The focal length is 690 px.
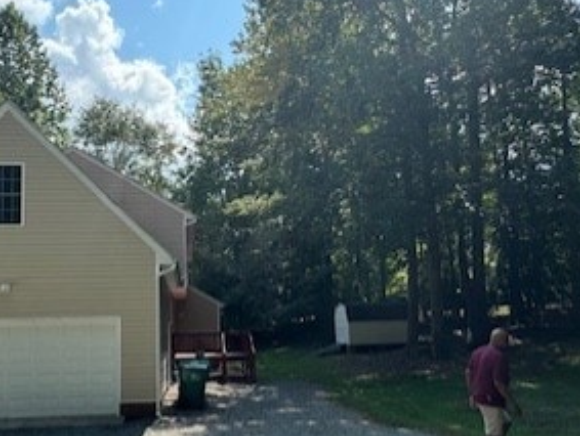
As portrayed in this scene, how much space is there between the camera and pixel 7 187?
13.7 m

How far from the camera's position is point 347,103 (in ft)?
71.3

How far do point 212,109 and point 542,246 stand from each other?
18865mm

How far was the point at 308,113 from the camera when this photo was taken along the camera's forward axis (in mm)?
22935

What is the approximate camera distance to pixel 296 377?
21968 mm

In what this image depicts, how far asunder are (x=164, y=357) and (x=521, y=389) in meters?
8.86

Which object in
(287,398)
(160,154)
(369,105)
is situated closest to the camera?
(287,398)

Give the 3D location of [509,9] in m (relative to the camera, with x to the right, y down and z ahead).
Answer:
(6.33, -6.01, 21.38)

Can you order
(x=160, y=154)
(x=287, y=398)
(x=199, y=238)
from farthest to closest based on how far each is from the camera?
(x=160, y=154), (x=199, y=238), (x=287, y=398)

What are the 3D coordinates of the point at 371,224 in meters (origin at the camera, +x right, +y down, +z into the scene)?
(2.59, 0.25, 22.59)

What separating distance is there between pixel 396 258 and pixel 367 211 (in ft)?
44.1

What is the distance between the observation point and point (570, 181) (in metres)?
23.4

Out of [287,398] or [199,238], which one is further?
[199,238]

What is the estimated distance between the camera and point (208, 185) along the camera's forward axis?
38.3 meters

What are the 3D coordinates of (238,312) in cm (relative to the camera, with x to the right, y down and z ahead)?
(-266, 485, 3491)

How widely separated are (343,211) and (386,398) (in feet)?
31.3

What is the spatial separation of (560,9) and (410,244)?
8.48 meters

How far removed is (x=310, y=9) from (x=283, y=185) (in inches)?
230

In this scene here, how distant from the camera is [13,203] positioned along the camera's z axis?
44.9ft

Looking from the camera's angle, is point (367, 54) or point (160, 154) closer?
point (367, 54)

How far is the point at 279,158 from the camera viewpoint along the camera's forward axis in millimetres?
24631

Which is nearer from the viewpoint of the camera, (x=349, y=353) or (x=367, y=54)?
(x=367, y=54)

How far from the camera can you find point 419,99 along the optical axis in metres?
21.9
